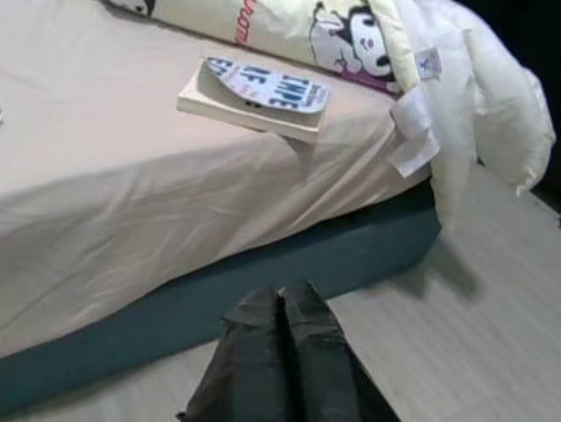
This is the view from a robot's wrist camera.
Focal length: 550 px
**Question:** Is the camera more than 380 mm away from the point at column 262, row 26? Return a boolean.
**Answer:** true

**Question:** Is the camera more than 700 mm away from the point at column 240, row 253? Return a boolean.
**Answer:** true

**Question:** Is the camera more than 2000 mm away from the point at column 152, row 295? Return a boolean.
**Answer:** false

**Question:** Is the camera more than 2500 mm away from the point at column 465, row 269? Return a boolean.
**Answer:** false

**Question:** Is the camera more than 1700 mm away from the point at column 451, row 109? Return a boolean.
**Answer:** false

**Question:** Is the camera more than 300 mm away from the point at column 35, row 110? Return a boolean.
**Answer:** true

